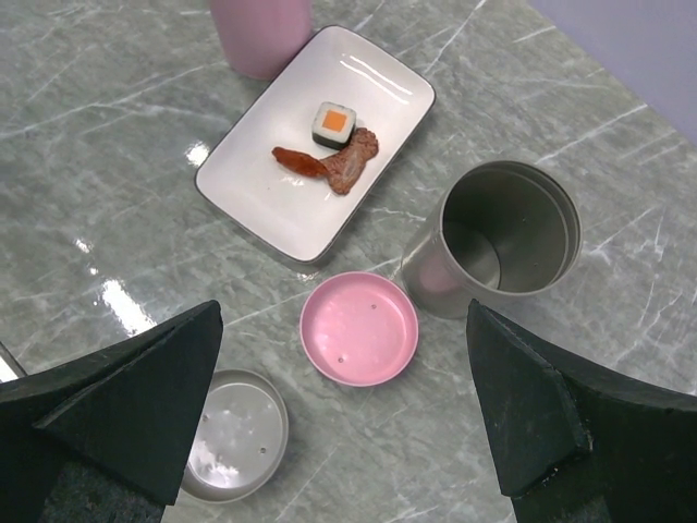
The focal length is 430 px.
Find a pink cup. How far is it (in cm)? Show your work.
Pixel: (263, 33)
Opposite edges: (220, 39), (307, 39)
Apparent span = 307 − 220 = 87 px
Real span ≈ 9.2 cm
Distance from the camera = focal length × real span ÷ apparent span = 430 × 9.2 ÷ 87 = 45.5 cm
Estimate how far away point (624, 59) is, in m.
0.510
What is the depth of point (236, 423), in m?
0.399
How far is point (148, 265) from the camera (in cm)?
43.3
